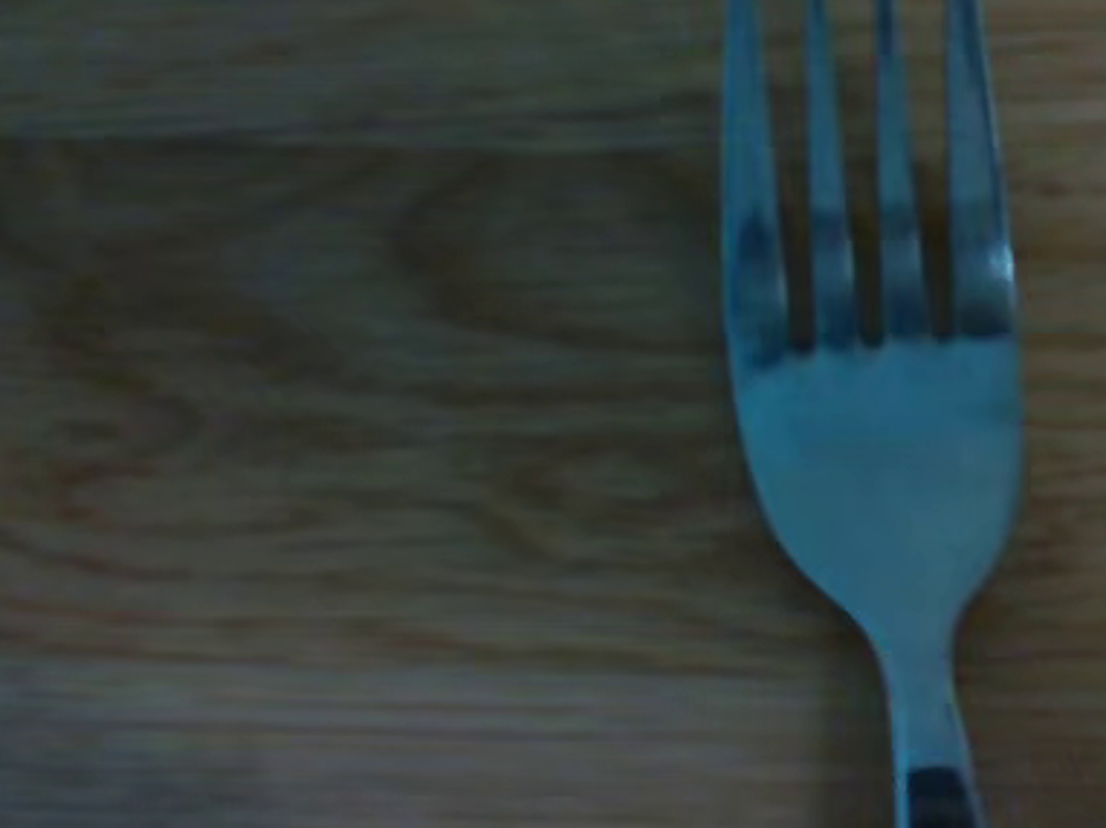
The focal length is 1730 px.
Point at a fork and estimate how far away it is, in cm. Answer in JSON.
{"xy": [881, 409], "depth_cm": 16.5}
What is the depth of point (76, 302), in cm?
17.4
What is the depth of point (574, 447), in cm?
17.0
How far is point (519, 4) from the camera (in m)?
0.18
